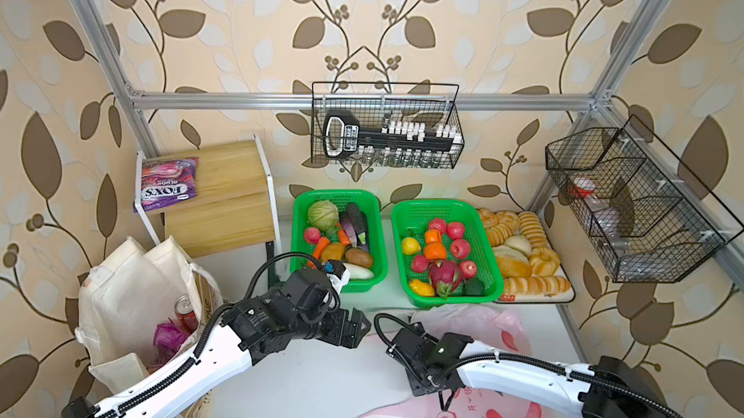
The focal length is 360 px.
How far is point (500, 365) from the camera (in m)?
0.54
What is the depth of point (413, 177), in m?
1.14
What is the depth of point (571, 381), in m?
0.47
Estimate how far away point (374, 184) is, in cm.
115.7
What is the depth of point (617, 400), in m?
0.48
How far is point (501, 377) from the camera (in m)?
0.53
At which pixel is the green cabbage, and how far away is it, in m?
(323, 213), 1.117 m
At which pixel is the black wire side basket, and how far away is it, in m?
(650, 220), 0.738 m
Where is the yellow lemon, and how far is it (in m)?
(410, 246), 1.091 m
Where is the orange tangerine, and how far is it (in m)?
(435, 250), 1.062 m
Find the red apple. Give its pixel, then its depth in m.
(461, 249), 1.069 m
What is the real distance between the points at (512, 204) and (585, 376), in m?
0.88
